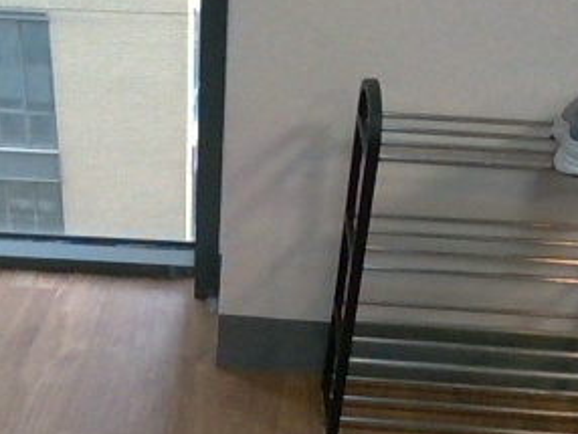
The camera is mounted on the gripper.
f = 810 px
Q1. Please tell me the depth of the spot at column 411, row 418 as seen from the camera.
A. 0.52 m
B. 0.81 m
C. 0.34 m
D. 1.26 m
A1. D

Q2. Please tell me the depth of the rack seen at column 346, row 295 as seen from the camera.
A. 0.48 m
B. 0.72 m
C. 1.08 m
D. 0.32 m
A2. C

Q3. Please tell me the depth of the spot at column 374, row 414 as seen from the camera.
A. 0.59 m
B. 1.25 m
A3. B

Q4. Please tell me the depth of the spot at column 83, row 19 as seen from the camera.
A. 1.61 m
B. 3.30 m
C. 6.77 m
D. 13.90 m
A4. A

Q5. Please tell me the depth of the spot at column 330, row 225 as seen from the camera.
A. 0.58 m
B. 0.28 m
C. 1.21 m
A5. C

Q6. Please tell me the depth of the spot at column 356, row 162 as seen from the camera.
A. 0.74 m
B. 1.08 m
A6. B

Q7. Work out how far the spot at column 290, row 263 is from the camera's viewpoint.
A. 1.98 m
B. 5.10 m
C. 1.24 m
D. 3.18 m
A7. C

